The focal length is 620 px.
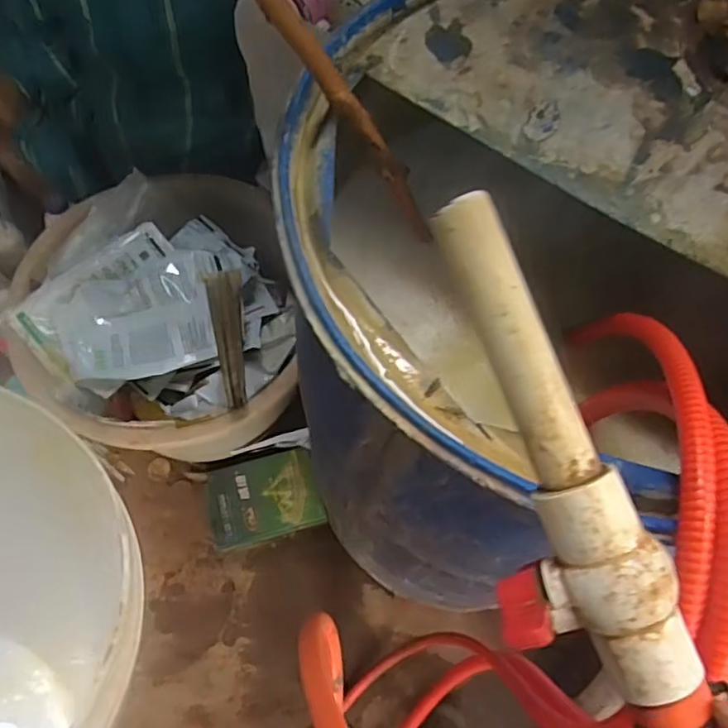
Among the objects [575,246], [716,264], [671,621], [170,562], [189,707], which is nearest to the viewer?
[671,621]

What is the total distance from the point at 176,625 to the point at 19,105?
1104mm

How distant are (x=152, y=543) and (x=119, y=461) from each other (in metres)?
0.180

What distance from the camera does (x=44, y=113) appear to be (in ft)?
4.278

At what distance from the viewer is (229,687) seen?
44.15 inches

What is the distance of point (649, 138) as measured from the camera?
51.1 centimetres

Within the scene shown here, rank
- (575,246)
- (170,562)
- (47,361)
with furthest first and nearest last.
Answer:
(170,562), (47,361), (575,246)

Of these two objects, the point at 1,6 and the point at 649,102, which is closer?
the point at 649,102

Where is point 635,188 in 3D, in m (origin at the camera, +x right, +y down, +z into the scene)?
(0.218, -0.141, 0.500)

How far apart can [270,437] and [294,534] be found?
19.6 cm

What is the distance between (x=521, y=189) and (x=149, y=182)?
664mm

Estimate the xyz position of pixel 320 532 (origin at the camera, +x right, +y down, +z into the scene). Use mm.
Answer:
(-84, 327, 1207)

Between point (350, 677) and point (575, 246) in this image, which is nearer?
point (575, 246)

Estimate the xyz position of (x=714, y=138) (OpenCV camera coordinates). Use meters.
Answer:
(0.286, -0.184, 0.507)

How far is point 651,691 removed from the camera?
0.236 m

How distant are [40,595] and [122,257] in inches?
22.57

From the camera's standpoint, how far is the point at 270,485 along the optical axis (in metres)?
1.204

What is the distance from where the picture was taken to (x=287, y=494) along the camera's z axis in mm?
1199

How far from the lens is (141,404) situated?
1060mm

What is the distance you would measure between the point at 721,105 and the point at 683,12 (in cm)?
11.6

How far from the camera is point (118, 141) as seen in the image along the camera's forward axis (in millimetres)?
1103

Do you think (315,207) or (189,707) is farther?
(189,707)

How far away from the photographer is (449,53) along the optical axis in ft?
1.776
